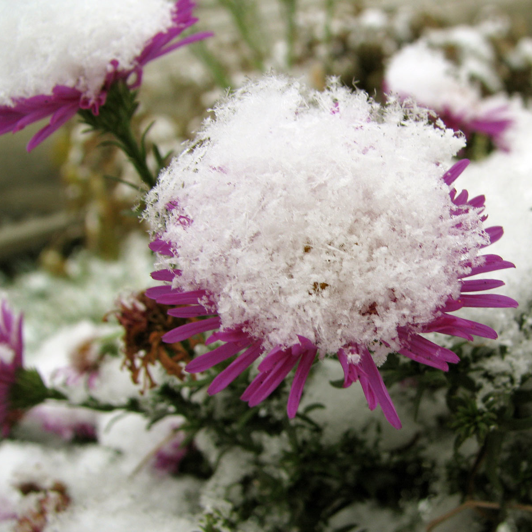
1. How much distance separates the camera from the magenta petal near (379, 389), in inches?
It's 2.1 in away.
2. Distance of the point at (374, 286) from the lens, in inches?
Maybe 2.0 in.
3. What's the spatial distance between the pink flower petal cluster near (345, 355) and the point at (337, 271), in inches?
~0.3 in
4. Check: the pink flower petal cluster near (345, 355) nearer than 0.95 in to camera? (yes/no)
No
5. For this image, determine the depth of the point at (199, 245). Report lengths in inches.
Its depth is about 2.1 in.
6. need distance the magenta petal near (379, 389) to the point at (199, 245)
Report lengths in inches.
About 0.8 in apart.
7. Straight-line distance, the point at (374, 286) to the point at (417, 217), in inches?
roughly 0.3 in
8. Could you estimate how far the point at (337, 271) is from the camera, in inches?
Maybe 2.1 in.
